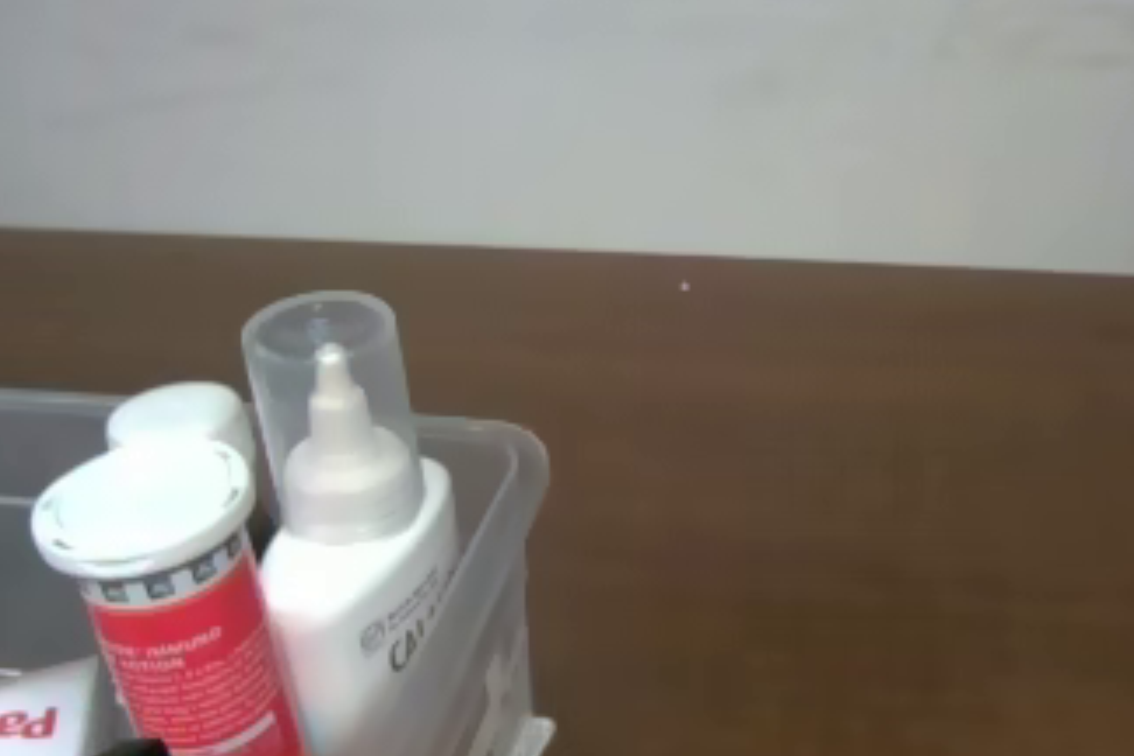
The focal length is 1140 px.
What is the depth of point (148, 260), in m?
0.647
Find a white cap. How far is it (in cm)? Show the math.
Position in the image: (351, 495)
Edge pixels: (353, 383), (353, 540)
Size in pixels = 540 - 383 = 157 px
True size: about 3.3 cm
Depth = focal length * true size / size in pixels = 1140 * 3.3 / 157 = 24.0 cm
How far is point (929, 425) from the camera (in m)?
0.478
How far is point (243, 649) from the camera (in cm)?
20.3
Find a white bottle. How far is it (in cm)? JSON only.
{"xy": [362, 561], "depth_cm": 23.7}
